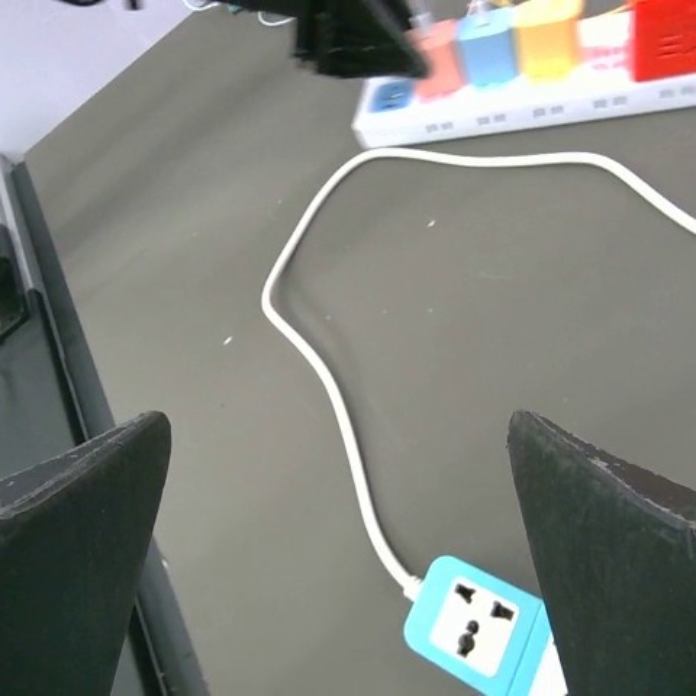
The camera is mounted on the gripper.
Q: If a horizontal line swept down the image from its top edge, which would it touch first, the plug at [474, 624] or the red adapter cube at [680, 36]?
A: The red adapter cube.
Q: Suppose the plug and the red adapter cube at [680, 36] trade spots. Would the plug then be the one farther left in the image?
A: No.
Q: If a marble started at the plug and rolled straight toward the right edge of the photo, would it cross the photo's centre line?
A: No.
Q: To drag a selection box from the center of the plug to the center of the red adapter cube at [680, 36] in top-origin pixel coordinates, would the y displacement be positive or negative?
A: Negative.
